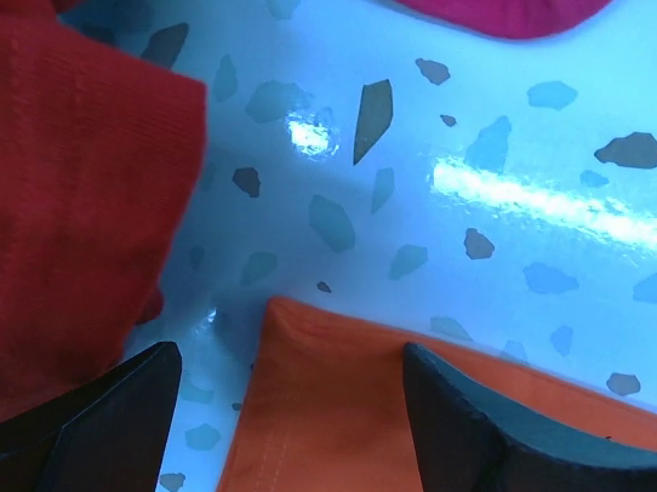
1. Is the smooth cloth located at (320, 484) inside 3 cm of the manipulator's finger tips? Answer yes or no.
No.
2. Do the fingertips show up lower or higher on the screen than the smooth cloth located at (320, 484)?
Higher.
